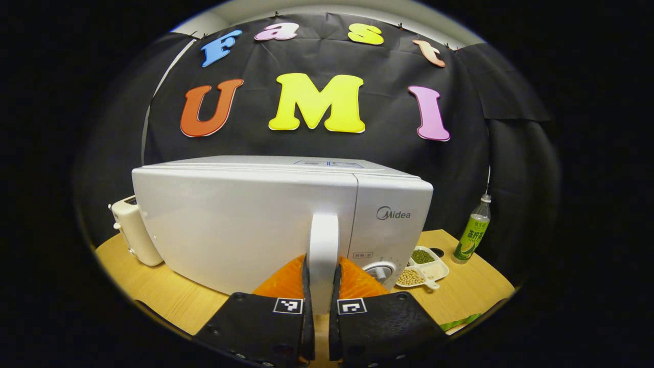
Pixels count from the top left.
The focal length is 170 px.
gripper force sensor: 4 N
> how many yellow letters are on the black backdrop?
two
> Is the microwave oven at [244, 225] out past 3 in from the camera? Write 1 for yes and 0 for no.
1
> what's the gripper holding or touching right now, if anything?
the white door handle
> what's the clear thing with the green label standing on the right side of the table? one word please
bottle
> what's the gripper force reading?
4 N
